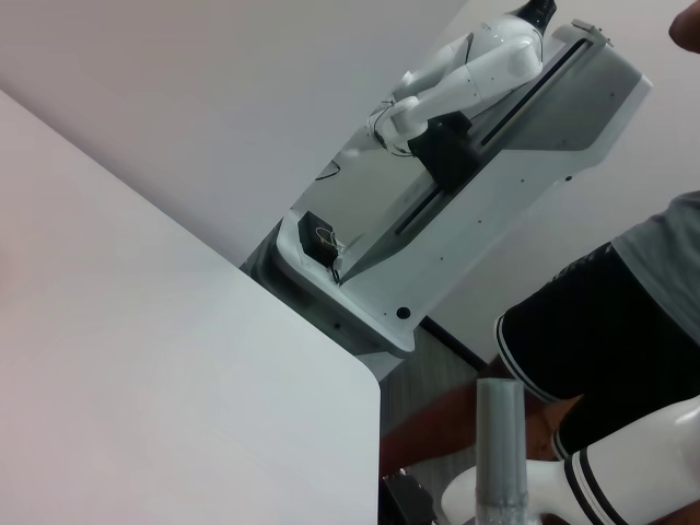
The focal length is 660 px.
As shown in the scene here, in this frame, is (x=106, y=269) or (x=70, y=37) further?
(x=70, y=37)

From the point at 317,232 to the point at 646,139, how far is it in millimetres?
1252

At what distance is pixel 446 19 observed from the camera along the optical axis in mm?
606

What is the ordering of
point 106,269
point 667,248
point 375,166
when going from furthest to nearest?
point 375,166, point 667,248, point 106,269

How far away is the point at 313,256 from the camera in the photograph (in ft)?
6.823

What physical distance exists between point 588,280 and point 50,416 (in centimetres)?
103.7

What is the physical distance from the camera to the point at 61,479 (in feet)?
1.250

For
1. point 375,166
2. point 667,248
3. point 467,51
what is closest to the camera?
point 667,248

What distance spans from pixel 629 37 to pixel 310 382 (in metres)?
2.113

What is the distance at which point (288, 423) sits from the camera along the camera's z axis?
562mm

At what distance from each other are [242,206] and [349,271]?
54.33 inches

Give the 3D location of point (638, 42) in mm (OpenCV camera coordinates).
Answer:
(999, -755, 2275)

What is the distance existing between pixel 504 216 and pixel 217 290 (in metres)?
1.420

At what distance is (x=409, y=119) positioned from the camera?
5.692ft

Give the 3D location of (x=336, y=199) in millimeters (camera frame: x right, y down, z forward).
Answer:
(-24, -259, 2615)

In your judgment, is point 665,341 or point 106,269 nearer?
point 106,269

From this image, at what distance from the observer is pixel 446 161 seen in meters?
1.876

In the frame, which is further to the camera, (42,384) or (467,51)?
(467,51)

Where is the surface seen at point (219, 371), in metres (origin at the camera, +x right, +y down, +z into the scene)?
(-0.101, 0.087, 0.548)

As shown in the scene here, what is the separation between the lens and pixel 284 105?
0.645m

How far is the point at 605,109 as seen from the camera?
177.2cm

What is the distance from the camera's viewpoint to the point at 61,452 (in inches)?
15.50

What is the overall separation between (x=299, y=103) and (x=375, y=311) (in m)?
1.492
